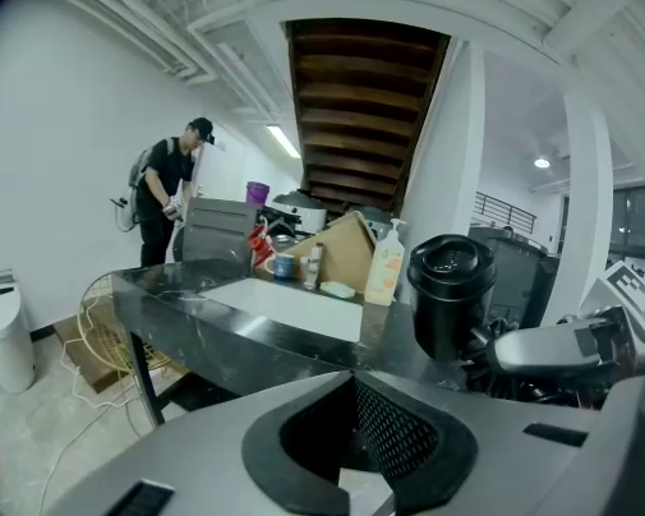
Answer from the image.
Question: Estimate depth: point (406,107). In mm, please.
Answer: around 1482 mm

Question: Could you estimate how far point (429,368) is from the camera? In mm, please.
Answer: around 292 mm

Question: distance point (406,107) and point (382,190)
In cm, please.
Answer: around 111.5 cm

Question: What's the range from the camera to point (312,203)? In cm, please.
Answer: around 178.7 cm

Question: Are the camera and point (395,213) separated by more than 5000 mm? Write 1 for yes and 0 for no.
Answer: 0

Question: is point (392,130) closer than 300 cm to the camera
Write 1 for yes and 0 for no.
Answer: 1

